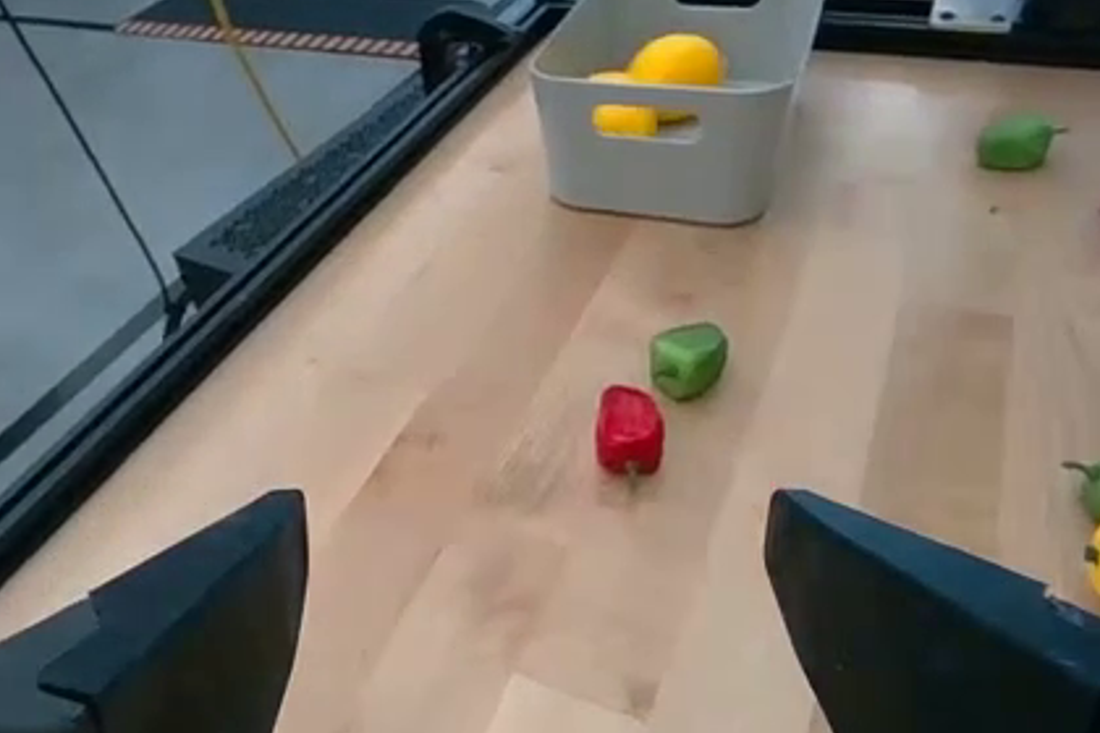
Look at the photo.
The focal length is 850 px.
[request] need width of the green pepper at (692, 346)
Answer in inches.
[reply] About 1.3 inches.
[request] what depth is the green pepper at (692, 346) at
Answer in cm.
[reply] About 36.9 centimeters.
